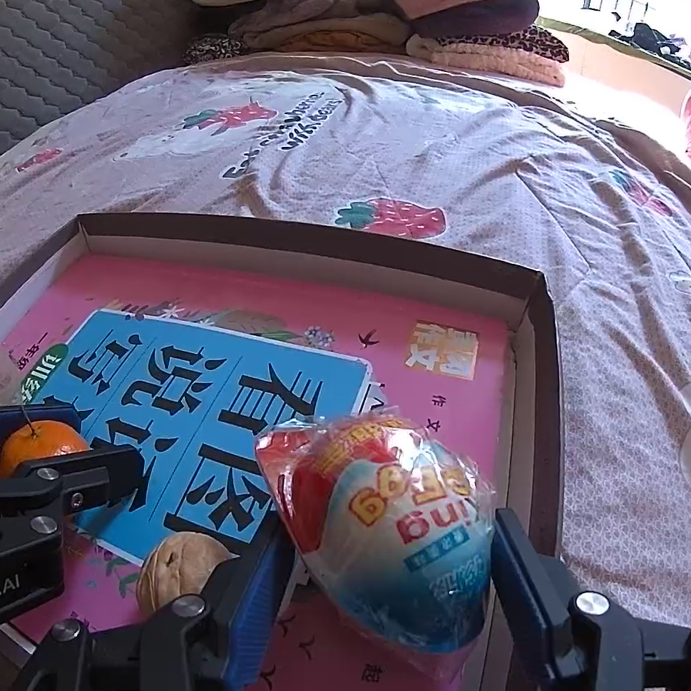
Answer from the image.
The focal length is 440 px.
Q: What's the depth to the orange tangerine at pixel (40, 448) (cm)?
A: 11.3 centimetres.
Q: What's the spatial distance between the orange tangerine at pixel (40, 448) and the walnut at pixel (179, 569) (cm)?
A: 6.8 centimetres.
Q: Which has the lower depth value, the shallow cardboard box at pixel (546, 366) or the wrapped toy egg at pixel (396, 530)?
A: The wrapped toy egg.
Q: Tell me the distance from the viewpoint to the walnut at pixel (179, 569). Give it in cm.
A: 10.5 centimetres.
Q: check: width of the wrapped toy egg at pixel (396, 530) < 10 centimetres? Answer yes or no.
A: Yes.
